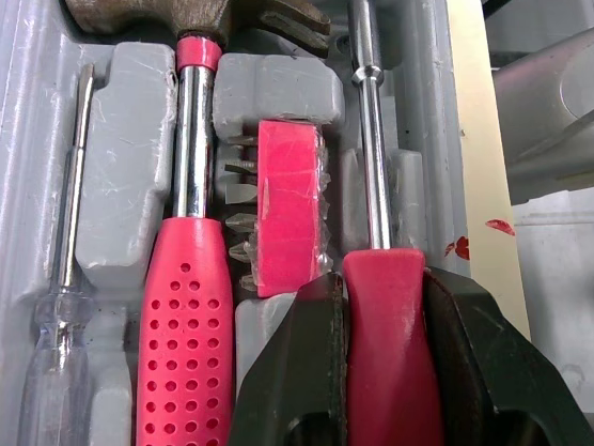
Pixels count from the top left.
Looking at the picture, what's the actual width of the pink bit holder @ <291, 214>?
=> 1.5 centimeters
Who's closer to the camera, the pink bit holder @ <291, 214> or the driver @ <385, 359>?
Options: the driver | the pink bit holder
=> the driver
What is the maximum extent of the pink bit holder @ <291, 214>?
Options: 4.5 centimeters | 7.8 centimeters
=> 4.5 centimeters
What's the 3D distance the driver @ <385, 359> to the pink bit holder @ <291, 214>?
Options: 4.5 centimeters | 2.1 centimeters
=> 4.5 centimeters
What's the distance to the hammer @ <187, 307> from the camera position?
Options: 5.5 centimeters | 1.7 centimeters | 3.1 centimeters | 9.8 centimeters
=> 9.8 centimeters
